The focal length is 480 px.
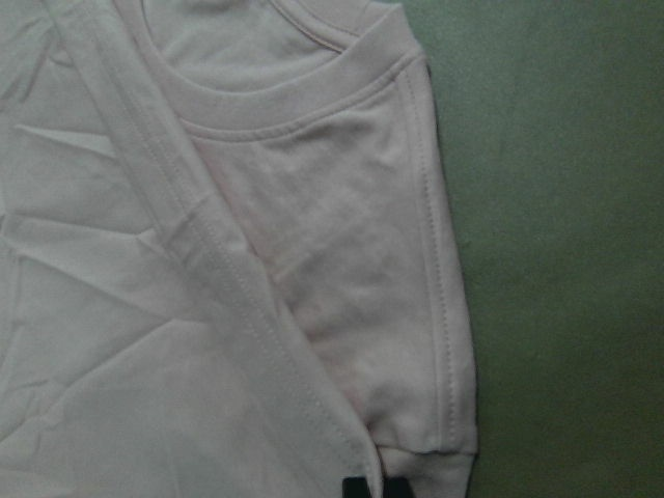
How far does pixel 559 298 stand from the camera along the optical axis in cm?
14.7

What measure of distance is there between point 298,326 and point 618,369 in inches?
3.98

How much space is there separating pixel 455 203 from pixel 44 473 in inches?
7.67

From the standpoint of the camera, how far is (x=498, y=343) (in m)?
0.150

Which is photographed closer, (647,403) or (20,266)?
(647,403)

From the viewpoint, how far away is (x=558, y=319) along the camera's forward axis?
146 mm

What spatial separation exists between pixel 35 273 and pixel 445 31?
0.201 meters

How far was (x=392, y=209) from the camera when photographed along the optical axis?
0.167 metres

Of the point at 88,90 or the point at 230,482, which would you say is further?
the point at 88,90

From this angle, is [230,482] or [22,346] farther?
[22,346]

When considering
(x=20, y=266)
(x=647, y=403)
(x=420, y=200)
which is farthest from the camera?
(x=20, y=266)

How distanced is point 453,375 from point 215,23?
6.78 inches

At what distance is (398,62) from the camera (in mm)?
175

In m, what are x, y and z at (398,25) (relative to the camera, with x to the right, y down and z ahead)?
(0.024, -0.082, 0.178)

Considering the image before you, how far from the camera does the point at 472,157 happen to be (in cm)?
16.2

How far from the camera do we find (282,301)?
0.175 meters

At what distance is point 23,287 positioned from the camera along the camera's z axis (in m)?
0.217

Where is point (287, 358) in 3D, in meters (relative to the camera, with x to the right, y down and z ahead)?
(-0.016, 0.039, 0.166)

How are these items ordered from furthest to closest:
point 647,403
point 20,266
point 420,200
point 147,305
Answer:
1. point 20,266
2. point 147,305
3. point 420,200
4. point 647,403

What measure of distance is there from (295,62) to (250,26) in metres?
0.029

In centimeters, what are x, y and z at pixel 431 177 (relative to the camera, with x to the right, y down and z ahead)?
(3.3, -2.4, 16.4)

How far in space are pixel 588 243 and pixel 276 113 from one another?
12.0cm

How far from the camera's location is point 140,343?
19.1 cm
